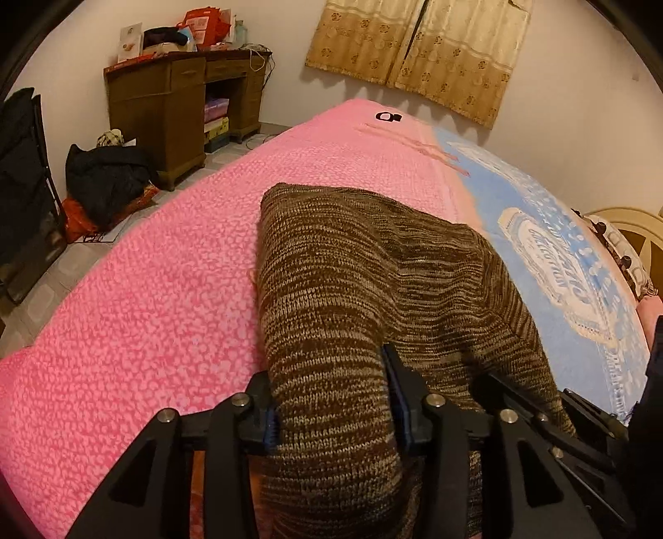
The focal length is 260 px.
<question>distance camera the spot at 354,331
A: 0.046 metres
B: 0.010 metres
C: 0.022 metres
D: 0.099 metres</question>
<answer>D</answer>
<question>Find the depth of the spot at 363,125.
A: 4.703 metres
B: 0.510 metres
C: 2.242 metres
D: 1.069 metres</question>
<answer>B</answer>
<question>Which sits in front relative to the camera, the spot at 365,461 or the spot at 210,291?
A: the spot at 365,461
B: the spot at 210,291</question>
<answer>A</answer>
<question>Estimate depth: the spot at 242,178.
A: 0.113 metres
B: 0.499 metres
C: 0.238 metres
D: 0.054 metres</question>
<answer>C</answer>
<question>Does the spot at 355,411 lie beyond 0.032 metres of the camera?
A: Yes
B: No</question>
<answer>A</answer>
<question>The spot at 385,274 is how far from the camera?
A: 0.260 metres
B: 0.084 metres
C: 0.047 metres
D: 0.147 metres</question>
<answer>D</answer>
